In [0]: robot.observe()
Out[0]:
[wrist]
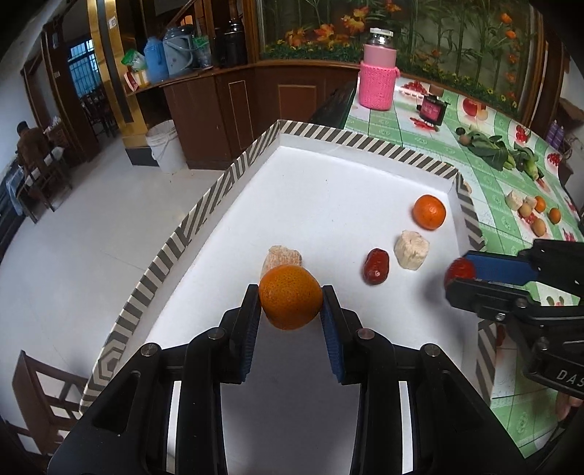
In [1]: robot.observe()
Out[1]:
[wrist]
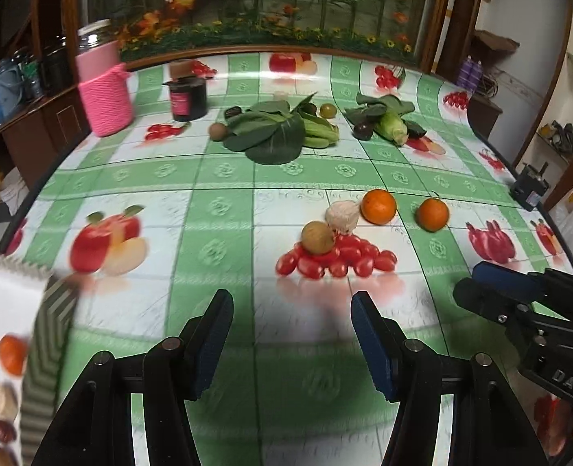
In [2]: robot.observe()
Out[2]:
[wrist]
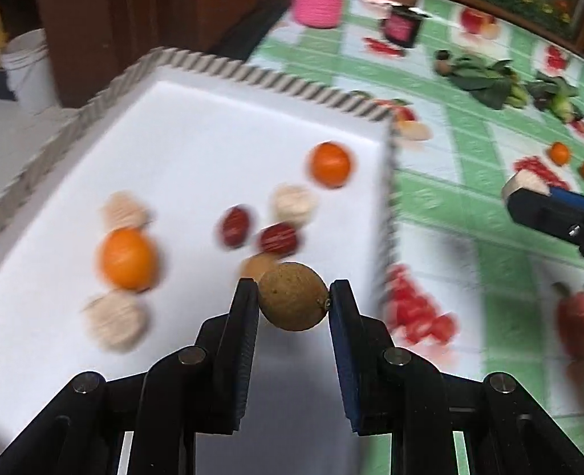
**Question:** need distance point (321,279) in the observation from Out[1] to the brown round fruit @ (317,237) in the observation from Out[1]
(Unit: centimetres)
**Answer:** 3 centimetres

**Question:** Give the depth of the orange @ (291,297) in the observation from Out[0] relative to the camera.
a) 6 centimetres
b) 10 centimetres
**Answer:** b)

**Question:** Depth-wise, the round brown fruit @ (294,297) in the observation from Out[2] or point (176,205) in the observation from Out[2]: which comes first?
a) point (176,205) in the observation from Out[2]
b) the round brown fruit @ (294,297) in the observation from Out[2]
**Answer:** b)

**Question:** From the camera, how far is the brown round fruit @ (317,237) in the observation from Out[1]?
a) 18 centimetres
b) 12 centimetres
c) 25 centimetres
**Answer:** a)

